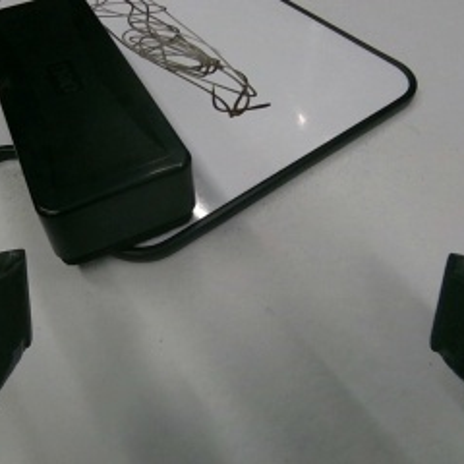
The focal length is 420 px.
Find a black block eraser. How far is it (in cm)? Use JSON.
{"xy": [78, 122], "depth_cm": 13.9}
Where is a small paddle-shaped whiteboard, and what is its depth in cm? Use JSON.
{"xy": [348, 68], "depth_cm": 19.5}
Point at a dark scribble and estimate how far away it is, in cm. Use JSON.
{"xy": [178, 47], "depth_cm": 21.1}
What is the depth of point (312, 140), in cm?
17.0
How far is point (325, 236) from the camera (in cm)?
14.7
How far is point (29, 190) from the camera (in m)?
0.124
